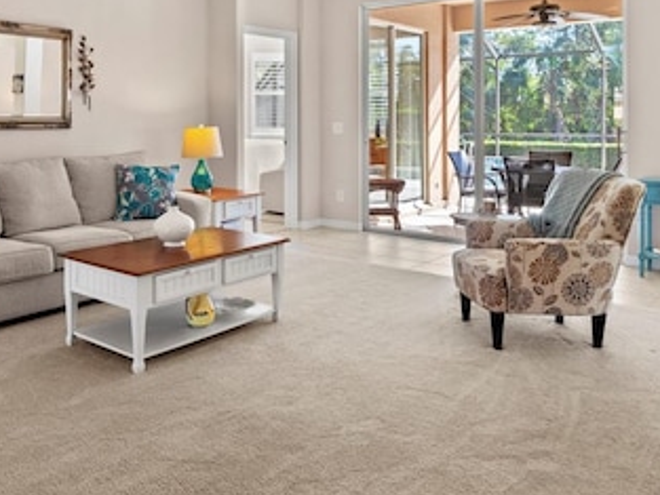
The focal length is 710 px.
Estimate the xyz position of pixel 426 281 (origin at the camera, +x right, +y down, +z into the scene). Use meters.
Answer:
(0.70, 0.25, 5.61)

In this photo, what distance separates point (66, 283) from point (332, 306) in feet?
5.84

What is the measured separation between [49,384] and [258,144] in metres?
6.09

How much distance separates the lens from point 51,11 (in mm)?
5237

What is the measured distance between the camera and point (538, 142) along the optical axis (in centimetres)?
719

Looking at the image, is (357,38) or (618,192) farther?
(357,38)

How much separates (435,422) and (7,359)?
6.95 ft

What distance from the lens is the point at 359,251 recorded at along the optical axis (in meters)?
6.78

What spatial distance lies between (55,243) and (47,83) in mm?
1709

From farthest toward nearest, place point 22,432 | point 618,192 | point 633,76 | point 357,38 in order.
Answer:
1. point 357,38
2. point 633,76
3. point 618,192
4. point 22,432

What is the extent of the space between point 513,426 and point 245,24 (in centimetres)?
509

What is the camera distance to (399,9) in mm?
8135

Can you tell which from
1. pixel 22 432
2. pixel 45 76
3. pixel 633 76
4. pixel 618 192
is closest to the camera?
pixel 22 432

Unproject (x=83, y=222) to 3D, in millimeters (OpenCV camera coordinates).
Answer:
(-1817, -183, 4987)

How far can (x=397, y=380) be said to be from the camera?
11.4ft

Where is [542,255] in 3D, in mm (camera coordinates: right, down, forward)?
(1074, 33, 3923)

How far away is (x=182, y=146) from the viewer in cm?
649

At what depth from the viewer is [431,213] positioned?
352 inches

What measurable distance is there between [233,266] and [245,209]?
7.93ft

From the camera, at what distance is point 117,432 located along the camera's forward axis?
8.98ft

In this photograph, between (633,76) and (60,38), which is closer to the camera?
(60,38)

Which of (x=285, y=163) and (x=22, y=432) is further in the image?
(x=285, y=163)

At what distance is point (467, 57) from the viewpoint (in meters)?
7.70
